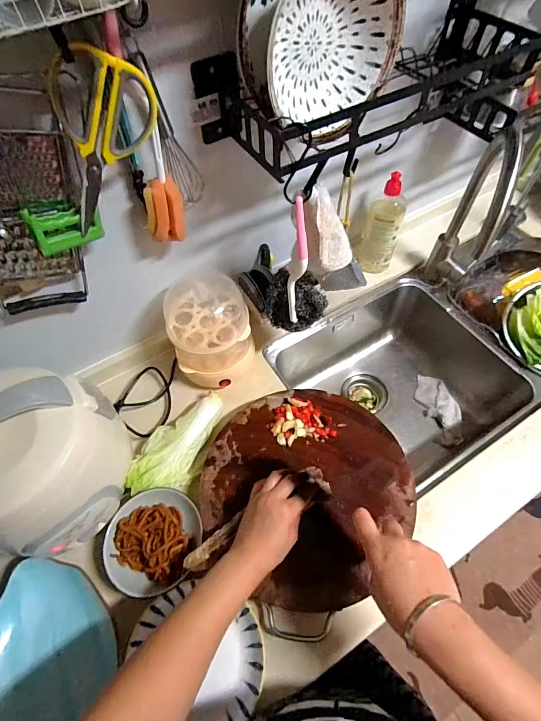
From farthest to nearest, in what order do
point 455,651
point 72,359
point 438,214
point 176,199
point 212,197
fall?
1. point 438,214
2. point 72,359
3. point 212,197
4. point 176,199
5. point 455,651

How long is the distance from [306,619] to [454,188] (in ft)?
3.01

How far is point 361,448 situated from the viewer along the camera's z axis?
58.2cm

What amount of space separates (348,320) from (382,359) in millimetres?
178

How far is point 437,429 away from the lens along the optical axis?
2.742 feet

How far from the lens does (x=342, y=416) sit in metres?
0.61

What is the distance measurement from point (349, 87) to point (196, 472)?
59.2 centimetres

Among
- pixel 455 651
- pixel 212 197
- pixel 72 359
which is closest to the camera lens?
pixel 455 651

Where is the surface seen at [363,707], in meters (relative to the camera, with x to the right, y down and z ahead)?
(0.096, 0.356, 0.373)

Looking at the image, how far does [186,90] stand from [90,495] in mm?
520

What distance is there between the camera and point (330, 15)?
40.2 centimetres

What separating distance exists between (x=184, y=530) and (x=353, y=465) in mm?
275

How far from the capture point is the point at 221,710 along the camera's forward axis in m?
0.45

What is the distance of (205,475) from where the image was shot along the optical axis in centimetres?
56.5

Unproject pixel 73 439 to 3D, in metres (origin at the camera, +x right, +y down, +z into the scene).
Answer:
(-0.245, 0.098, 0.452)

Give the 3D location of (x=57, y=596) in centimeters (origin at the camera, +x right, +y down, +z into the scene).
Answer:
(-29.6, 33.0, 50.8)

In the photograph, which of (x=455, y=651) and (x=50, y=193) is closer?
(x=455, y=651)

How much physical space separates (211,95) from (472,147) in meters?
0.65

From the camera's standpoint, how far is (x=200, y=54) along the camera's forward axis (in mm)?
424

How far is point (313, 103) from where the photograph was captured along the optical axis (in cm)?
45.2

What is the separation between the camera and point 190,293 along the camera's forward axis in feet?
1.92

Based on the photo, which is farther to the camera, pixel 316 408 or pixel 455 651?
pixel 316 408

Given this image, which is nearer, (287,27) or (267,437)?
(287,27)
